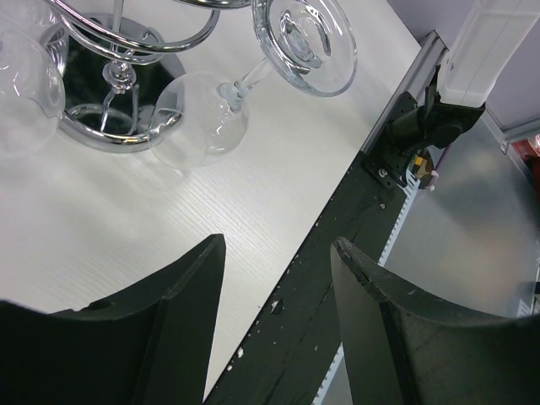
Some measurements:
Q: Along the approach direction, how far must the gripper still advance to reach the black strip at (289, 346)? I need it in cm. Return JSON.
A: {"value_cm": 3.8}
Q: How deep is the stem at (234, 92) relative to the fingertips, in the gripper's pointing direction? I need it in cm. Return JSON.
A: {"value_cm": 12.7}
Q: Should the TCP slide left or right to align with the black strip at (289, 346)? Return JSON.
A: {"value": "right"}
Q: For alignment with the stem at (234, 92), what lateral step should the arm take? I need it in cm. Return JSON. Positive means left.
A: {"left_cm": 3.0}
